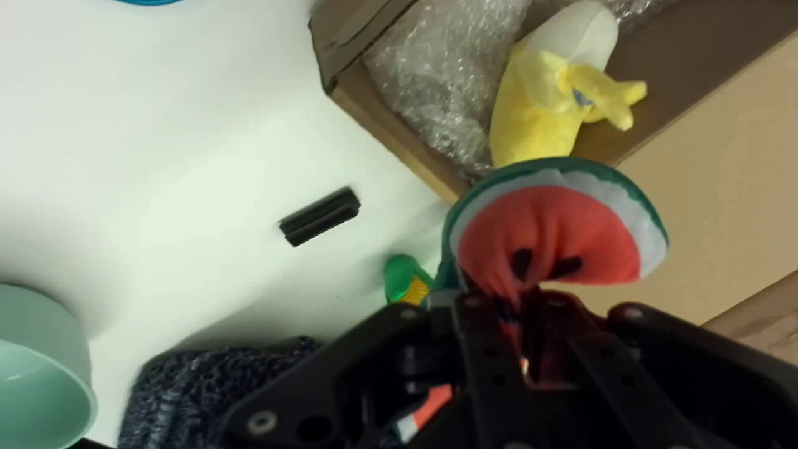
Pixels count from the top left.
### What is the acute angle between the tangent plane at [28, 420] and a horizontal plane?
70°

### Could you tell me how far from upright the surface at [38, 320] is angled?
22°

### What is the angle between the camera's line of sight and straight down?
40°

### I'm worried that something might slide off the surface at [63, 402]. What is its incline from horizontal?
63°

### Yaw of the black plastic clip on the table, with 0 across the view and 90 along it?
24°

